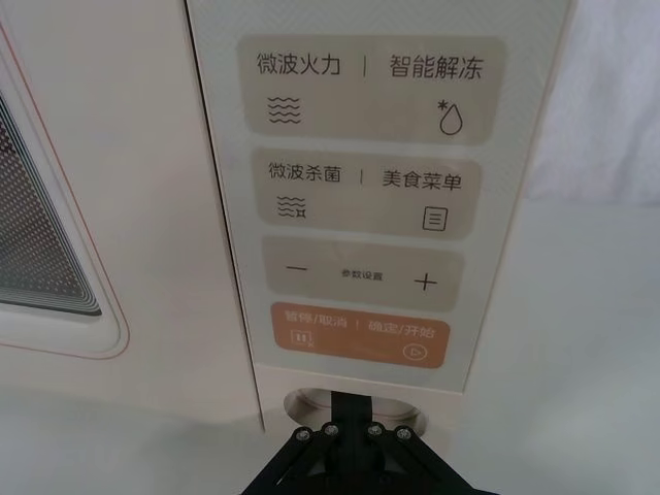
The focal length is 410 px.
### Is point [557, 453] more distant from the camera than 93 millimeters? Yes or no?
yes

### Along the optical axis, what's the offset from point [44, 423] to point [578, 329] (millimetres)? Roughly is fine. Reply in plain English.
Something like 53 millimeters.

### In this picture, how far from the camera is point [580, 438] (millimetres)? Roughly is fine. Reply in plain English.
Looks like 199 millimeters.

### Check which of point [595, 398] and point [563, 225] is farther from the camera. Reply in plain English.
That would be point [563, 225].

### How far off is point [609, 50] from whoever took this picture (millimetres)? Roughly is fine. Reply in plain English.
Depth: 376 millimeters.

### what's the real distance point [609, 50] to point [557, 453]
Answer in millimetres. Roughly is fine. Reply in plain English.
My estimate is 371 millimeters.

